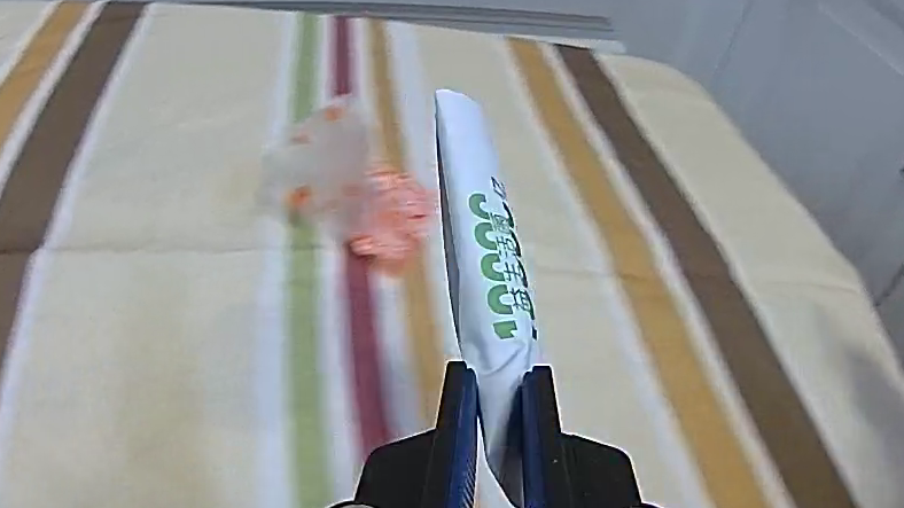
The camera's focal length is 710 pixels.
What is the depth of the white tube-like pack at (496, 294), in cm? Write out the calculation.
Actual span ≈ 1.6 cm
Endpoints: (451, 302), (528, 290)
Apparent span = √((528 − 451)² + (302 − 290)²) = 78 px
Distance = focal length × actual span / apparent span = 710 × 1.6 / 78 = 14.6 cm
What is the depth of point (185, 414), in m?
0.193
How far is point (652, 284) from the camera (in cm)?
28.9
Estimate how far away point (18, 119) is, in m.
0.275
